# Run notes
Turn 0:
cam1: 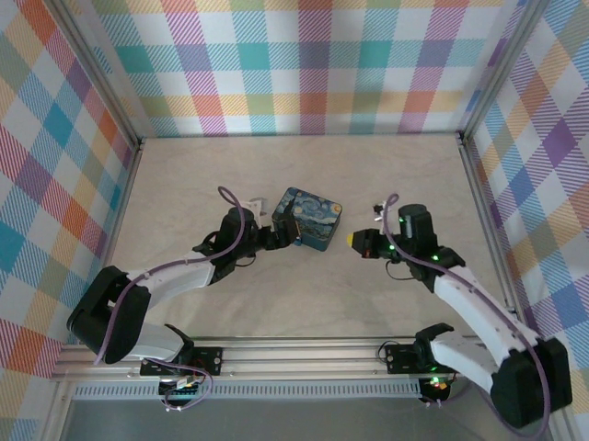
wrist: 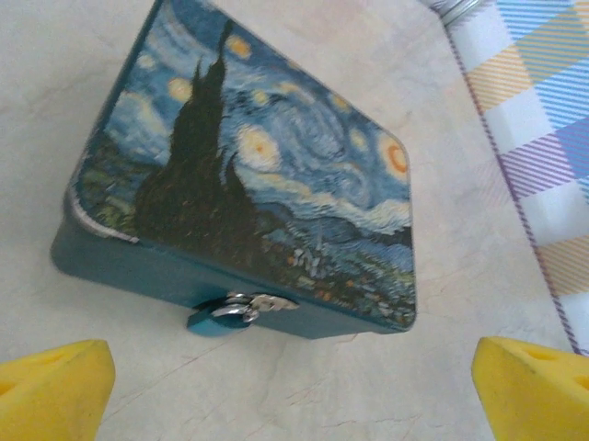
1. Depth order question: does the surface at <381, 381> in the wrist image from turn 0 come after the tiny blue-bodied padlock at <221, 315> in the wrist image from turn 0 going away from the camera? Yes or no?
yes
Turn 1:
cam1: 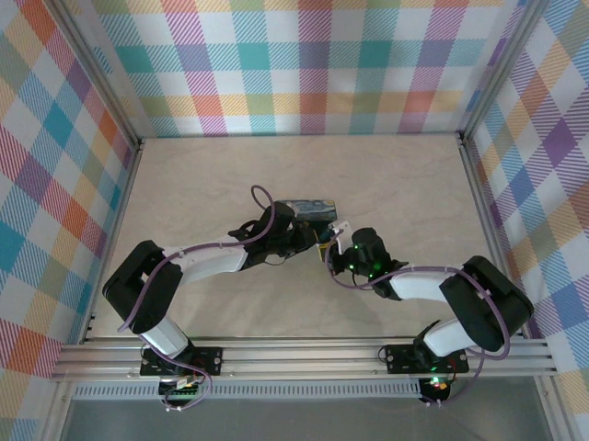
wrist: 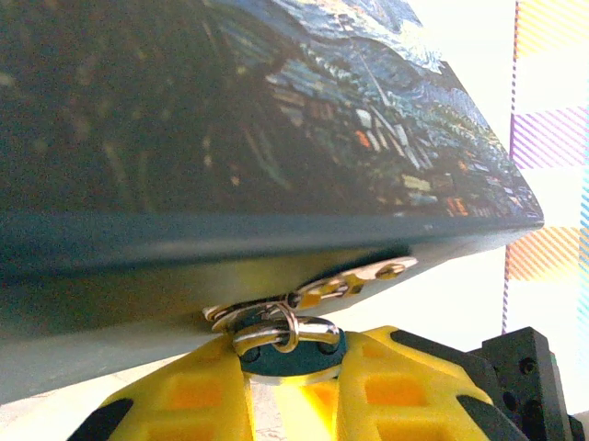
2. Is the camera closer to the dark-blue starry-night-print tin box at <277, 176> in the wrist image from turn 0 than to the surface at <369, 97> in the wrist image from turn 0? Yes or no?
yes
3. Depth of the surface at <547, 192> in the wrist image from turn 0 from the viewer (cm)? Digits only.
60.7
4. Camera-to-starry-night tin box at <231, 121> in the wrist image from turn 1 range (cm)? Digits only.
5.3
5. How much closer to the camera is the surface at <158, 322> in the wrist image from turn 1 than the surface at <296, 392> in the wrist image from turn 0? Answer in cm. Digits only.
15.0
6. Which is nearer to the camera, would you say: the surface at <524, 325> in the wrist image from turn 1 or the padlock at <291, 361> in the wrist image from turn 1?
padlock at <291, 361> in the wrist image from turn 1
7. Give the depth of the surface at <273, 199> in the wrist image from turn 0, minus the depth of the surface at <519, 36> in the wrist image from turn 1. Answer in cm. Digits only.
-40.7
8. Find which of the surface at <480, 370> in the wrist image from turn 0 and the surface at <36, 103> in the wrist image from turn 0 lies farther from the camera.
surface at <36, 103> in the wrist image from turn 0
